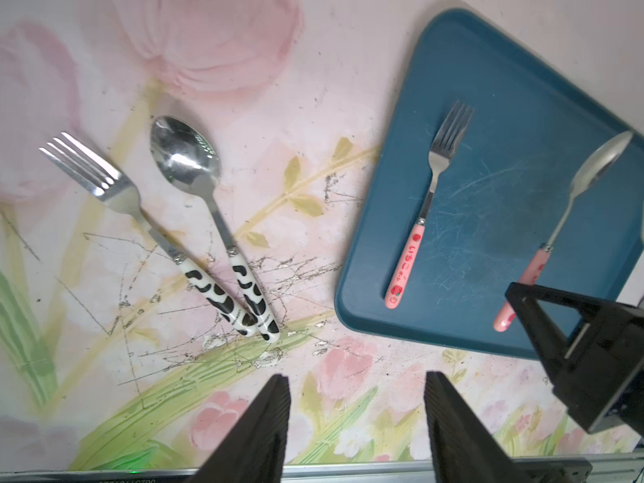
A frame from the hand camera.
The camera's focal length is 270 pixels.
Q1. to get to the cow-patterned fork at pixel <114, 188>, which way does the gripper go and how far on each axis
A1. Left 6.6 in, up 1.2 in, forward 4.7 in

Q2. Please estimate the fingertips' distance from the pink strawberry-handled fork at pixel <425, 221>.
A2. 6.9 in

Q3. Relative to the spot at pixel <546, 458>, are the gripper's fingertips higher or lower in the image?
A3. Higher

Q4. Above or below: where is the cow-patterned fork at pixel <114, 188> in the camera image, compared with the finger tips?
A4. Above

